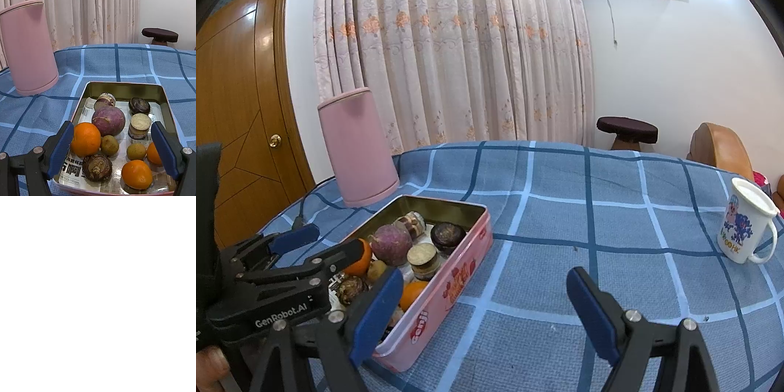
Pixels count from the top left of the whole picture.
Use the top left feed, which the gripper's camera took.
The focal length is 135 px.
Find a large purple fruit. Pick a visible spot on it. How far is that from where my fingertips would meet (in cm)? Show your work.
Where the fingertips would meet: at (111, 123), depth ~ 13.1 cm
Large purple fruit: at (108, 122), depth ~ 18.1 cm
Forward = object depth - fingertip depth = 18.1 - 13.1 = 5.0 cm
Right of the fingertips ~ -0.4 cm
Down from the fingertips ~ 1.2 cm
Straight-line distance = sqrt(forward**2 + right**2 + down**2) = sqrt(5.0**2 + (-0.4)**2 + 1.2**2) = 5.2 cm
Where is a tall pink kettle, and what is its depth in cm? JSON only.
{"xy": [29, 49], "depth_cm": 25.6}
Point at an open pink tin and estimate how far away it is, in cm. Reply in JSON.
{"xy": [125, 84], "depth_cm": 26.1}
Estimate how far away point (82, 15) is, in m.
1.232
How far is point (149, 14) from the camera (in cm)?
224.5
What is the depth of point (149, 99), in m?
0.276
